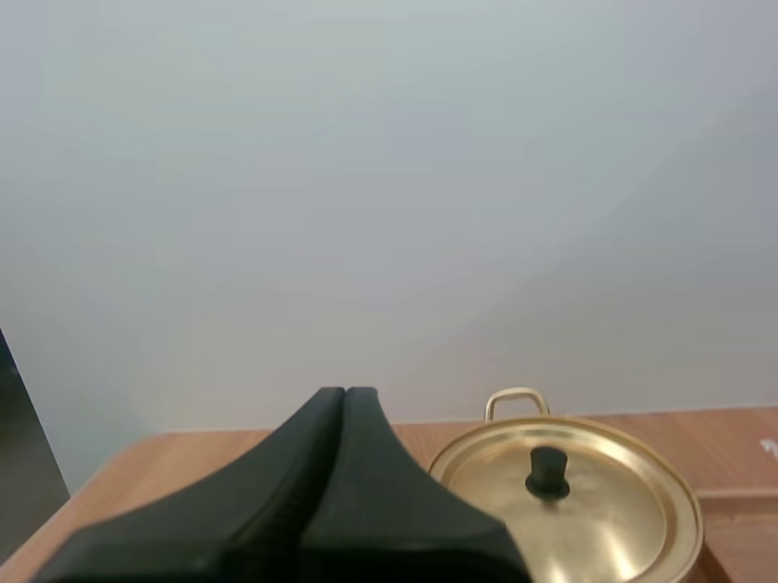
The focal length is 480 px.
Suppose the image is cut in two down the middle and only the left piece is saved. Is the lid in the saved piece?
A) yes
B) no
B

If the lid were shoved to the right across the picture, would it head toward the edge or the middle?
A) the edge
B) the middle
A

